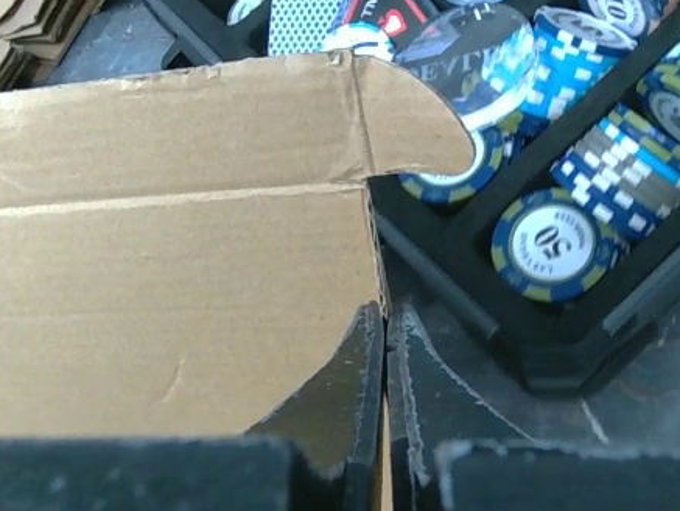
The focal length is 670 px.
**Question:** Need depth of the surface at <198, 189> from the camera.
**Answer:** 156 mm.

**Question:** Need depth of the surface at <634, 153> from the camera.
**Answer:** 201 mm.

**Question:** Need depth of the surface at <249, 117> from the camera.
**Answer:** 144 mm.

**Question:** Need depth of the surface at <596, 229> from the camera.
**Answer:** 213 mm.

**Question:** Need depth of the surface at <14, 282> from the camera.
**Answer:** 186 mm.

